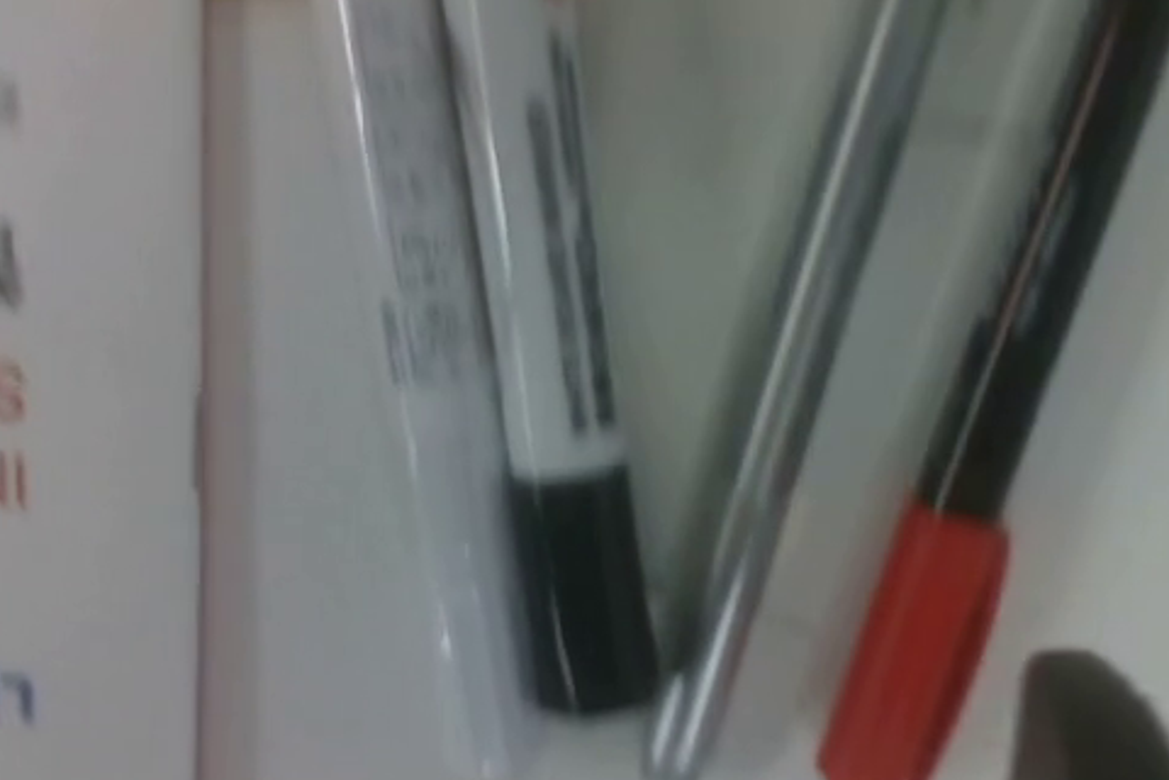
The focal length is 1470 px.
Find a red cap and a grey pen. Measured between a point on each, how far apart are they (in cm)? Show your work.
Red cap: pixel (936, 598), depth: about 18.8 cm
Grey pen: pixel (758, 466), depth: about 18.8 cm
Difference across the image: about 2.8 cm
Depth difference = 18.8 - 18.8 = 0.0 cm
Straight-line distance = sqrt(difference across the image^2 + depth difference^2) = sqrt(2.8^2 + 0.0^2) = 2.8 cm
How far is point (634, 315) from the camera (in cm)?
18.8
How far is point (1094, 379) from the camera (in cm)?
18.7
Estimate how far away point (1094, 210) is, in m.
0.175
